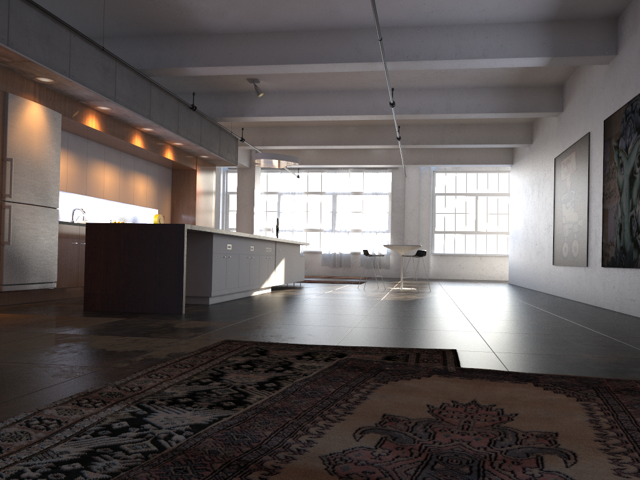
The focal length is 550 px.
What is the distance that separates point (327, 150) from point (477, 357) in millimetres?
13879

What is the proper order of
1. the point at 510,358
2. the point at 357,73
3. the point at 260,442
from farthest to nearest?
1. the point at 357,73
2. the point at 510,358
3. the point at 260,442

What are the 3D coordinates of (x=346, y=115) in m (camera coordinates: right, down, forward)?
(0.06, -2.71, 11.01)

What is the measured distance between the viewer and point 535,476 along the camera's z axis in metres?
1.54

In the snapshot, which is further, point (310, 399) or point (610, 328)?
point (610, 328)

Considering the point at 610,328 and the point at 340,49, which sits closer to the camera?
the point at 610,328

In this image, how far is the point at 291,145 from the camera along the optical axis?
14.1 meters

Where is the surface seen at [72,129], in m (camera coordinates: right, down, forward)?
(-3.98, -1.80, 8.12)

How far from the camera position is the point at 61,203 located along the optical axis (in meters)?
8.54

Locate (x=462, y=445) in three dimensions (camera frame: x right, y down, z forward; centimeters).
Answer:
(38, 63, 179)

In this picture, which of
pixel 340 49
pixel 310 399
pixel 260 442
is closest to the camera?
pixel 260 442

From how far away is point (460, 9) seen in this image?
290 inches

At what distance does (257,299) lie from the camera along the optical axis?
8.09 meters

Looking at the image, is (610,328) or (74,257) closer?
(610,328)

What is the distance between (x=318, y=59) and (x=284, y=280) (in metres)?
4.38

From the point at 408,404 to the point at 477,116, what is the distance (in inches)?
373

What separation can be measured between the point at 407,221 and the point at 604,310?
11.9 meters

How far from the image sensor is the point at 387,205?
1929 cm

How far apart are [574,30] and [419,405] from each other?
23.2 feet

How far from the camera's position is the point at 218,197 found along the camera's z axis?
1995cm

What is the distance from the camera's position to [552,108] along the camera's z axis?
10437 millimetres

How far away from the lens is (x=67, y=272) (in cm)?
749

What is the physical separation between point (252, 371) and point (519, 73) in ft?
28.3
